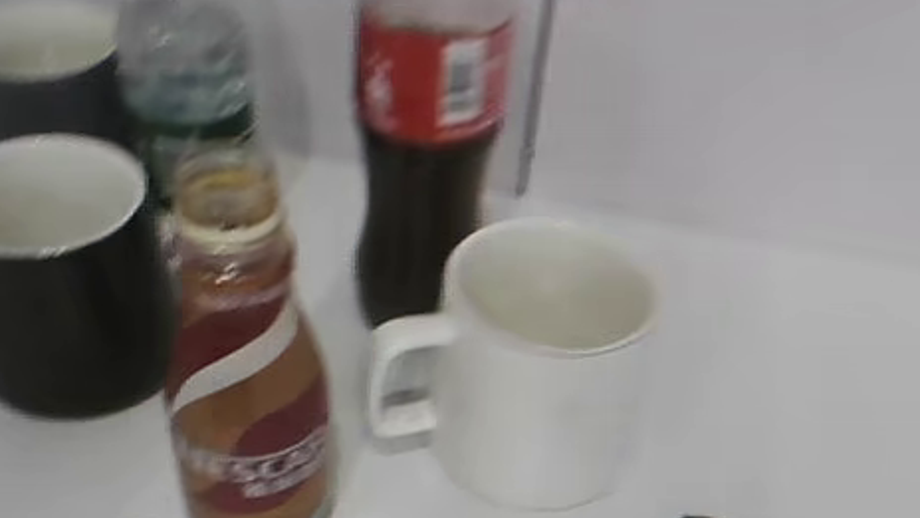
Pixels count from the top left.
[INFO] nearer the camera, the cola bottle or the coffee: The coffee
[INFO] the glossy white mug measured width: 94 millimeters
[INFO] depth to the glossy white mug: 314 millimeters
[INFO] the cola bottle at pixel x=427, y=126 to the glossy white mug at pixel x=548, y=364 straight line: 104 millimeters
